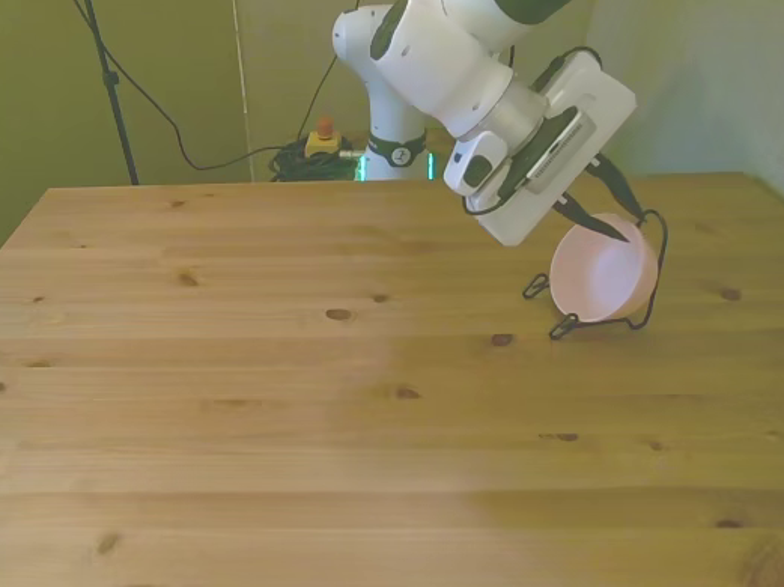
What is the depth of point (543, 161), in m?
0.61
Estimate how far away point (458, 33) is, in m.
0.57
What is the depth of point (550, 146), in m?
0.61
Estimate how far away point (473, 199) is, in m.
0.61
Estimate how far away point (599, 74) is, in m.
0.59
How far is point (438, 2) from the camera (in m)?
0.62
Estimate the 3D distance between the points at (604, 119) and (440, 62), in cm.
18.3
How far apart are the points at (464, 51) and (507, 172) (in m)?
0.13
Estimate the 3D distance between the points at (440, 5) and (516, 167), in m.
0.19
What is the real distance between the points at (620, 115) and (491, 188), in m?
0.15
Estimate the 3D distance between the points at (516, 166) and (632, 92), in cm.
13.2
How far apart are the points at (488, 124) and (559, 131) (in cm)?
8.4
